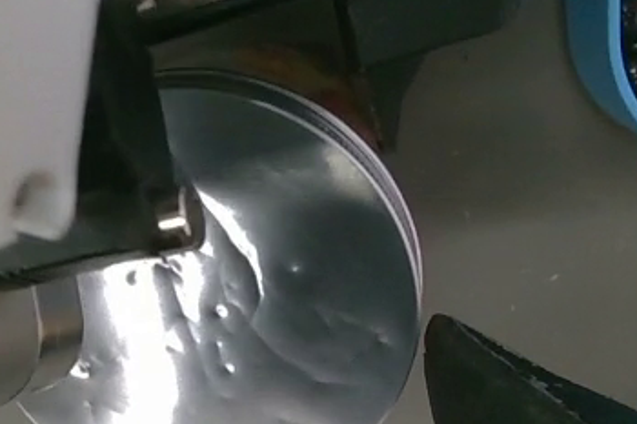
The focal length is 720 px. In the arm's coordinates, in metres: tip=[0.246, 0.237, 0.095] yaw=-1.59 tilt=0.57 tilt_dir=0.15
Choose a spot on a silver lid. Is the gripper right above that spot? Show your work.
Silver lid: pixel (246, 359)
Spot straight below the gripper: (209, 330)
Offset right in the image ≈ 0.008 m
Offset up in the image ≈ 0.002 m
Image right, in the arm's axes = (cos(yaw), sin(yaw)) = (cos(-1.59), sin(-1.59)) = (-0.019, -1.000)
Image up, in the arm's axes = (-sin(yaw), cos(yaw)) = (1.000, -0.019)
Move = offset right × image right + offset up × image up = 0.008 × (-0.019, -1.000) + 0.002 × (1.000, -0.019) = (0.002, -0.008) m
New position = tip + move = (0.246, 0.237) + (0.002, -0.008) = (0.248, 0.229) m
Distance to move = √(0.002² + (-0.008)²) = 0.008 m
Lined up (within 0.02 m)? 0.008 < 0.02, so yes
